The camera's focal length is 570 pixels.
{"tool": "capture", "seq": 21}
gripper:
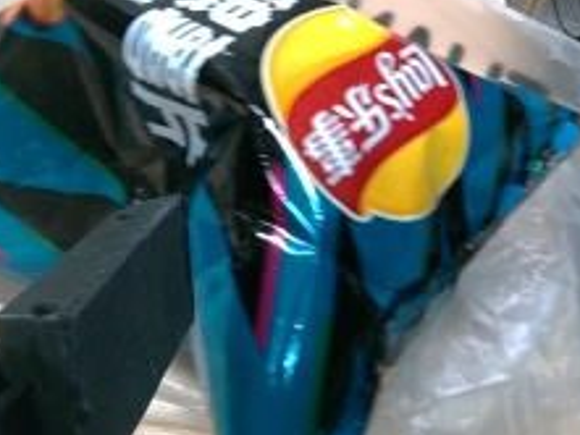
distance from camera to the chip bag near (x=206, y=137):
13.0 centimeters.
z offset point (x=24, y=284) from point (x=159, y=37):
6.7 centimeters.
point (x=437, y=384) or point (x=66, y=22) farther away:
Point (x=437, y=384).
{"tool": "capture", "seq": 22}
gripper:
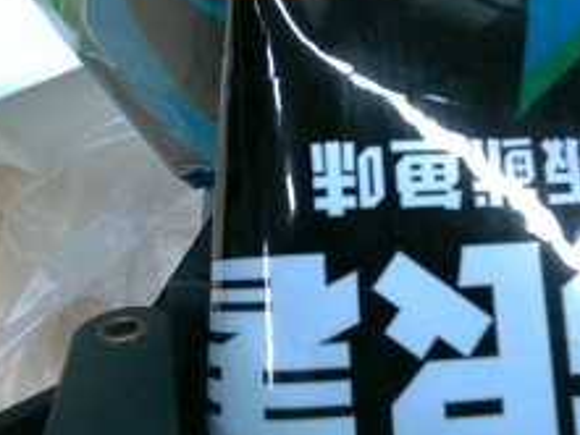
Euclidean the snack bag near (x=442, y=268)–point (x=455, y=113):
1.7 centimeters.
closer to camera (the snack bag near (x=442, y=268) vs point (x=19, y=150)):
The snack bag near (x=442, y=268).
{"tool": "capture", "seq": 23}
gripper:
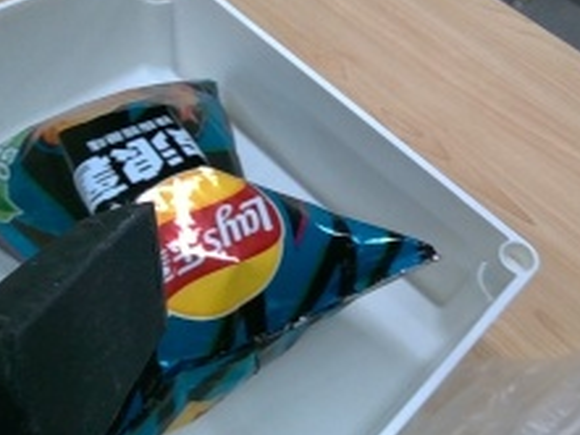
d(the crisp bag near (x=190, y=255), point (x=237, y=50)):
17.4 centimeters.
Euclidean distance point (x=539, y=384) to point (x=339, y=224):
11.1 centimeters.
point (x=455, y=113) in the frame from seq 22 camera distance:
6.1 centimeters.
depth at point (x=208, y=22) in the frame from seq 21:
13.2 centimeters.
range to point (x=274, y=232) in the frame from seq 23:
22.3 centimeters.
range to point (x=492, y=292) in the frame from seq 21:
21.4 centimeters.
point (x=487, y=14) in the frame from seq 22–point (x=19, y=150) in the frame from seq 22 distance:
21.9 centimeters.
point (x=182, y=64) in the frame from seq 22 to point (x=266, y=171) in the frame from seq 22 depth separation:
2.5 centimeters.
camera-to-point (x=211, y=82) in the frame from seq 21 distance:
12.1 centimeters.
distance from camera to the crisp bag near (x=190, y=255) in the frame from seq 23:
21.1 centimeters.
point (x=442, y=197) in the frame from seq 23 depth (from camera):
27.7 centimeters.
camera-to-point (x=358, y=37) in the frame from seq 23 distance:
44.5 centimeters.
